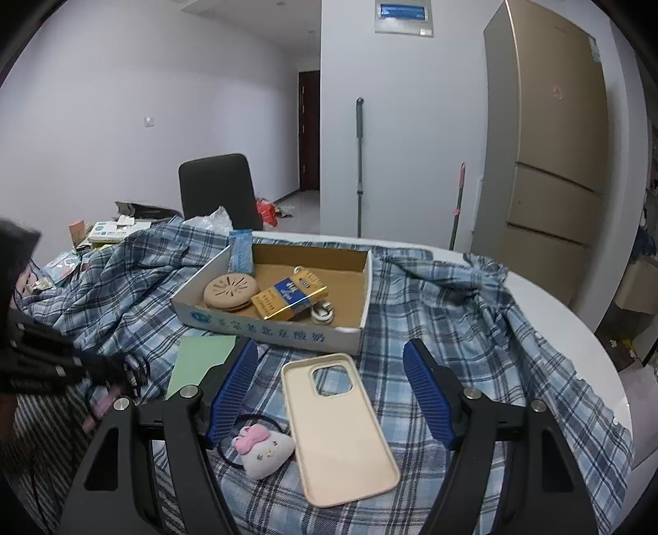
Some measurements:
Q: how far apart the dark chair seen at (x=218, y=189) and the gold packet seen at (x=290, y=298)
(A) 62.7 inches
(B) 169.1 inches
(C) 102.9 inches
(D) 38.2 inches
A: (D)
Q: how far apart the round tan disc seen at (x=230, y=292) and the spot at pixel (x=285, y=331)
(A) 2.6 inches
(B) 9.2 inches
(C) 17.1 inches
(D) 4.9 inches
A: (D)
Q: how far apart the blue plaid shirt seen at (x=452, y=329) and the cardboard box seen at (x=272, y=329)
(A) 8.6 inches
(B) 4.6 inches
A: (A)
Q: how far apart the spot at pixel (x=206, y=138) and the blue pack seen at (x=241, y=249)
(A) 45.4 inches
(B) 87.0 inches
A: (B)
